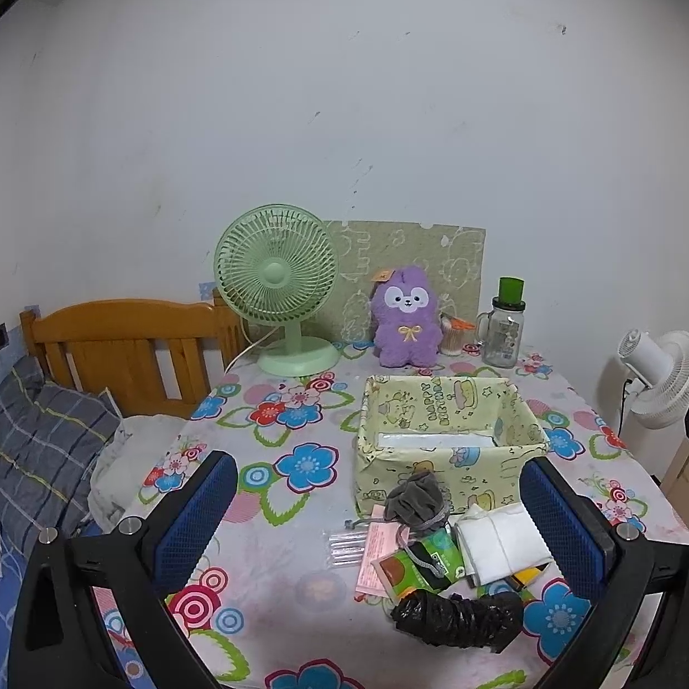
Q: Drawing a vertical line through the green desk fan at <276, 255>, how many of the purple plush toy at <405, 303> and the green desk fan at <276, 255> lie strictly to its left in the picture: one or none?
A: none
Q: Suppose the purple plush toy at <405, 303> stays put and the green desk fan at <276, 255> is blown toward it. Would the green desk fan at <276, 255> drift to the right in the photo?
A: yes
